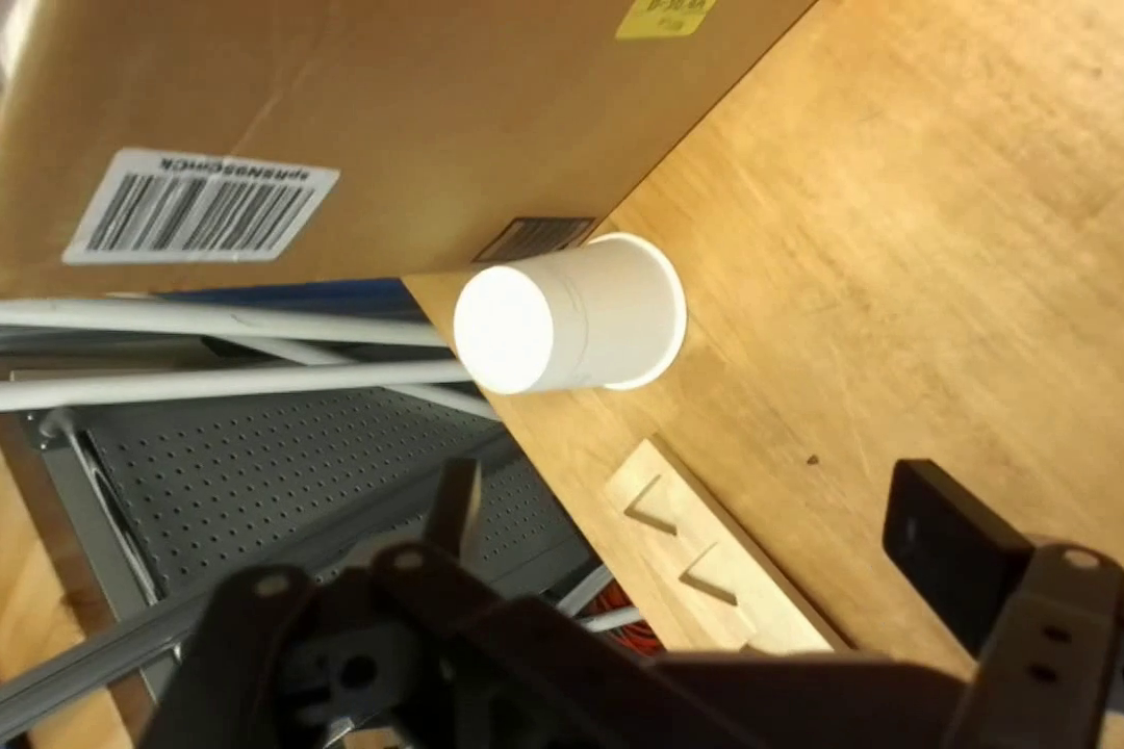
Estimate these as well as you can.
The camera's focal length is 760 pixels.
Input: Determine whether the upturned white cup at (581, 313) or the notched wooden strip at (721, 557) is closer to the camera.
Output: the upturned white cup
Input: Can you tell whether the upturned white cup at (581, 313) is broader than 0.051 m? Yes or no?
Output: yes
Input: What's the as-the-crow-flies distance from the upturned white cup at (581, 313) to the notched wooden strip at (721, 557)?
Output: about 0.161 m
